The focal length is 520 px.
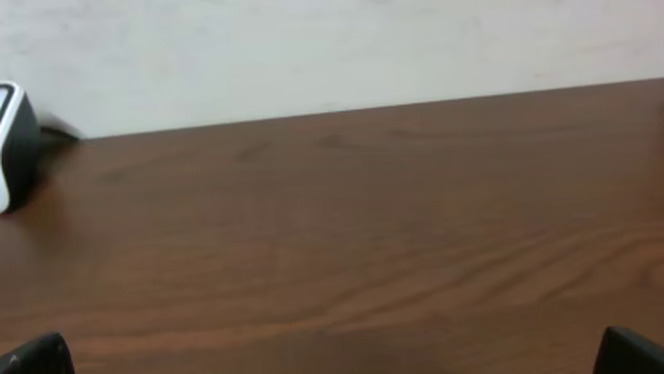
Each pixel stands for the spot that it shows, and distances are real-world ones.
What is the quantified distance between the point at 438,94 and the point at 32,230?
450mm

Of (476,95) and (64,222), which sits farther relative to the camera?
(476,95)

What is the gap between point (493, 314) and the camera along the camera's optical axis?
0.32m

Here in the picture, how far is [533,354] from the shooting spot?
0.29 meters

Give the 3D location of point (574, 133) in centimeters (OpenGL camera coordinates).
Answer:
(25.3, 5.5, -53.7)

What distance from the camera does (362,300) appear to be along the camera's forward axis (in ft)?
1.11

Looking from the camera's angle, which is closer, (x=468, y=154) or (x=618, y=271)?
(x=618, y=271)

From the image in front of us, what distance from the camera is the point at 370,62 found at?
1.920 feet

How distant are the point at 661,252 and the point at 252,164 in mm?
355

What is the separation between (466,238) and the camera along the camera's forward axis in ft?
1.29

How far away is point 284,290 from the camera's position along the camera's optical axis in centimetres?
35.1

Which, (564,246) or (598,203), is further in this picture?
(598,203)

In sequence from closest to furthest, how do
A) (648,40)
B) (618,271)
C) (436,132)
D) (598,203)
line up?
1. (618,271)
2. (598,203)
3. (436,132)
4. (648,40)

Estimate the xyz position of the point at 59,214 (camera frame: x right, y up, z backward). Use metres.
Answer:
(-0.243, -0.025, -0.454)

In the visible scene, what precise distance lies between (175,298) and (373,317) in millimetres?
136

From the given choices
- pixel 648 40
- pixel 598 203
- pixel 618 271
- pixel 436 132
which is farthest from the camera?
pixel 648 40

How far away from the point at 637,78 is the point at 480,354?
51.7cm

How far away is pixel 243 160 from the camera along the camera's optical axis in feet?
1.72

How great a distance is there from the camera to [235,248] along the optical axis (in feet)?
1.30

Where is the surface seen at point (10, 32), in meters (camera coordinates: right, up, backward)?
(-0.325, 0.156, -0.513)

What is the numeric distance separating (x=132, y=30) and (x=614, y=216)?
483 millimetres

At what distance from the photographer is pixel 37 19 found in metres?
0.51

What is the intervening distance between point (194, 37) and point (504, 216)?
36.0 centimetres
